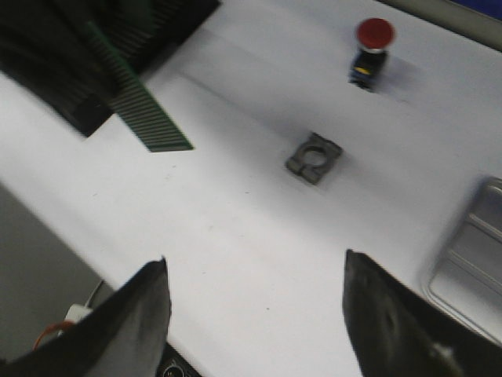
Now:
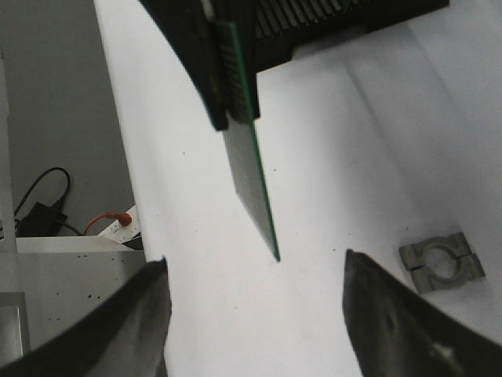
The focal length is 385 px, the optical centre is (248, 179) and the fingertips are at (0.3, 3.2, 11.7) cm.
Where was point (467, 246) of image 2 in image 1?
[321, 138]
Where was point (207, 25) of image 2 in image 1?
[69, 27]
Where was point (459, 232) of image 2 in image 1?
[313, 134]
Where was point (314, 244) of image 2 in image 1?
[232, 197]
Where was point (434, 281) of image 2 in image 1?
[317, 170]
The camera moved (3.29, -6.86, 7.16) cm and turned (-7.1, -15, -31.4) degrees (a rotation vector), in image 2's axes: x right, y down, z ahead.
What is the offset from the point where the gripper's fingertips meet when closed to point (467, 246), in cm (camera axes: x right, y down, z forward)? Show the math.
Match in image 1: (321, 138)
Lens distortion: small
Without the rotation = (321, 138) rotated by (7.1, 15, 31.4) degrees = (456, 163)
Parallax in y = 163 - 246 = -83 px
Pixels from centre = 163 - 179 = -16 px
Depth = (focal length × move down - pixels from centre × move ahead) / parallax = (385 × (-6.86) - (-16) × 7.16) / (-83) = (-2641.1 - (-114.56)) / (-83) = -2526.54 / (-83) = 30.4 cm
Right of the camera ≈ 17.0 cm
Down from the camera ≈ 5.2 cm
From the fingertips = (right, down, depth) - fingertips = (17.0, 5.2, 30.4) - (0.3, 3.2, 11.7) = (16.7, 2.0, 18.7) cm
Between the fingers? no
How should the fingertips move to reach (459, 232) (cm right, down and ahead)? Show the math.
Match in image 1: (313, 134)
Lens distortion: small
Without the rotation = (313, 134) rotated by (7.1, 15, 31.4) degrees = (451, 155)
Parallax in y = 155 - 232 = -77 px
Pixels from centre = 155 - 179 = -24 px
Depth = (focal length × move down - pixels from centre × move ahead) / parallax = (385 × (-6.86) - (-24) × 7.16) / (-77) = (-2641.1 - (-171.84)) / (-77) = -2469.26 / (-77) = 32.1 cm
Right of the camera ≈ 17.4 cm
Down from the camera ≈ 4.4 cm
From the fingertips = (right, down, depth) - fingertips = (17.4, 4.4, 32.1) - (0.3, 3.2, 11.7) = (17.1, 1.2, 20.4) cm
Between the fingers? no
